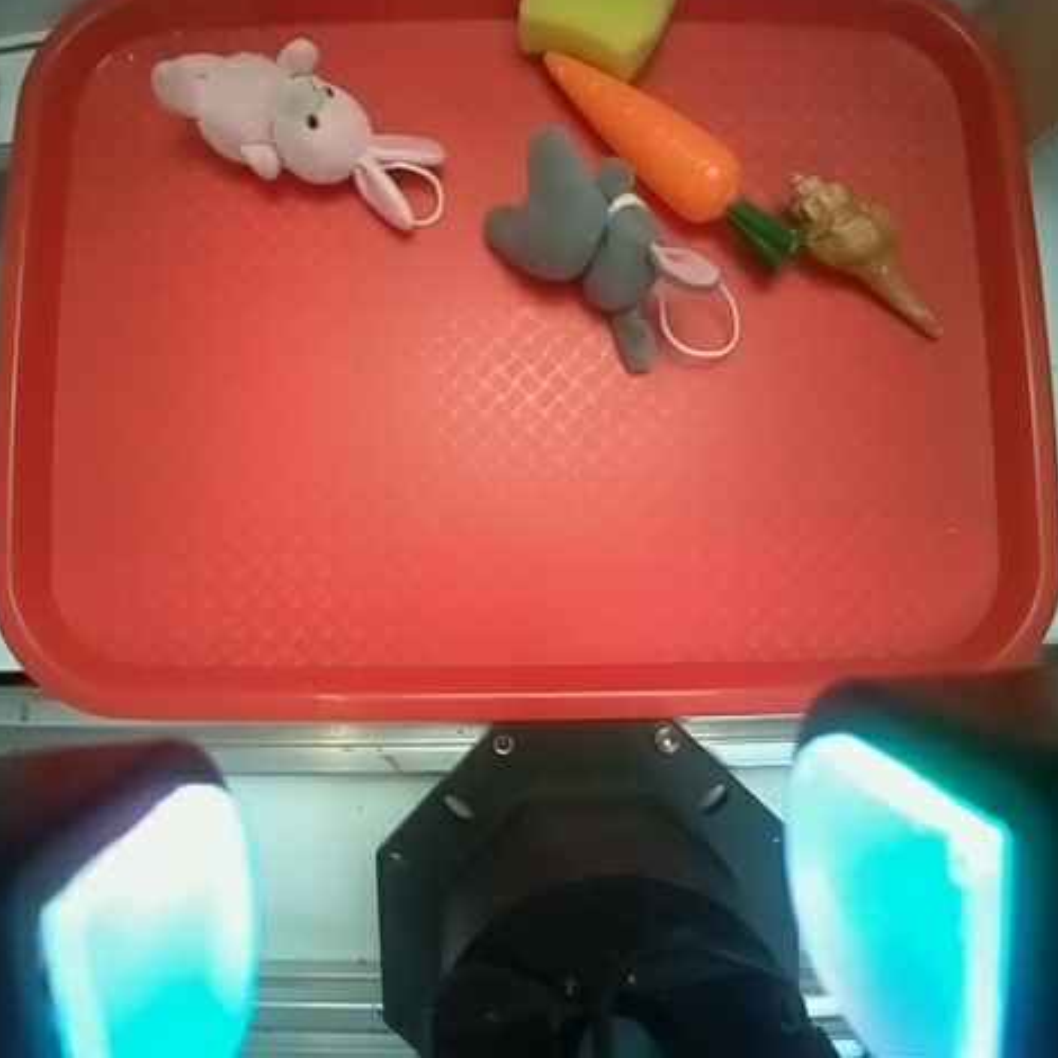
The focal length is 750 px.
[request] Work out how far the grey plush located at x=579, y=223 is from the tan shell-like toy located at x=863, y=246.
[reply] Approx. 10.9 cm.
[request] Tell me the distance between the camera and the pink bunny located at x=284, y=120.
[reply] Approx. 25.6 cm.
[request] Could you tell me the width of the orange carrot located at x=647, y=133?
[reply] Approx. 2.5 cm.
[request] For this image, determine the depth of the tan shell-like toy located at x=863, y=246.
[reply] Approx. 27.0 cm.
